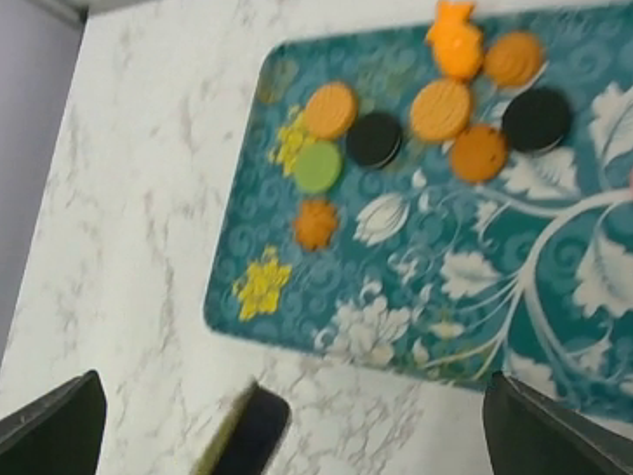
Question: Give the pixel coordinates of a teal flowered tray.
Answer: (581, 317)

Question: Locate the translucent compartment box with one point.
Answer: Not in the image

